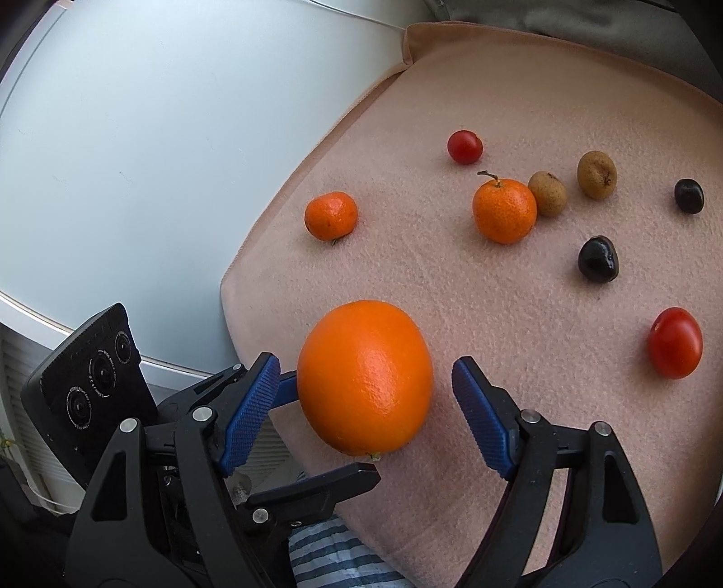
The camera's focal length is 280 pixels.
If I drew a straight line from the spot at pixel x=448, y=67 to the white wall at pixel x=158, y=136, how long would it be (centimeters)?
31.1 centimeters
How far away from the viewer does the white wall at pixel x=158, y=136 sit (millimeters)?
181 millimeters
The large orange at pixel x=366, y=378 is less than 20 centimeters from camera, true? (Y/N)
Y
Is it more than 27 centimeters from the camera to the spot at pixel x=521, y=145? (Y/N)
N
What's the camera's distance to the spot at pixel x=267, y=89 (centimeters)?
22.0 centimeters
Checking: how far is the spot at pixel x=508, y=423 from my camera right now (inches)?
2.7 inches
